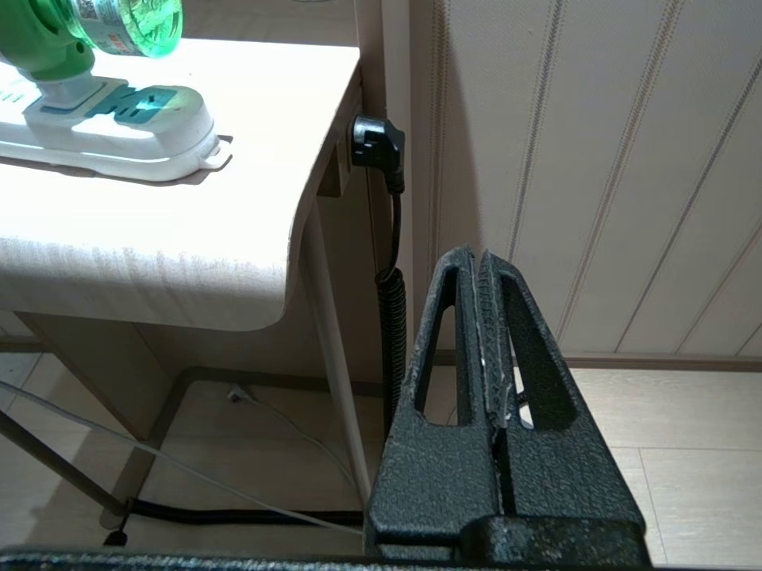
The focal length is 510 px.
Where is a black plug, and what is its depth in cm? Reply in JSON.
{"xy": [379, 139], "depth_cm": 32.8}
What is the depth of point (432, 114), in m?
0.557
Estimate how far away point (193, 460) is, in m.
0.888
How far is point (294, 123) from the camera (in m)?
0.285
